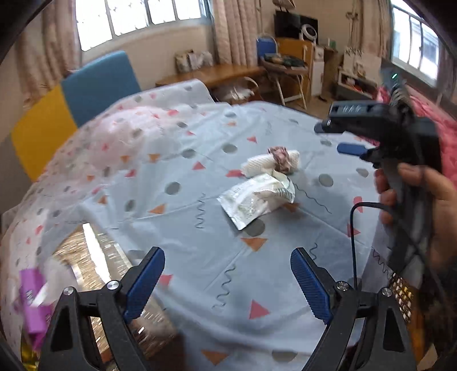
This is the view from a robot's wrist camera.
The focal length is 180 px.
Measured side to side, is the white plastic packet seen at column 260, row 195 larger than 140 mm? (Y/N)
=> N
